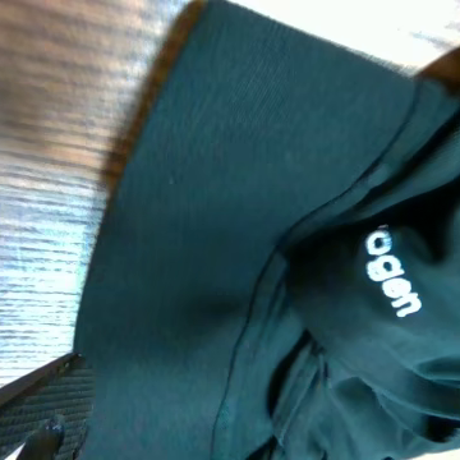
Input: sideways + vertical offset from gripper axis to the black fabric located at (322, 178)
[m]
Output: 0.010 metres right, 0.033 metres up
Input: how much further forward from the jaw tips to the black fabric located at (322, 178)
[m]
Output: about 0.045 metres
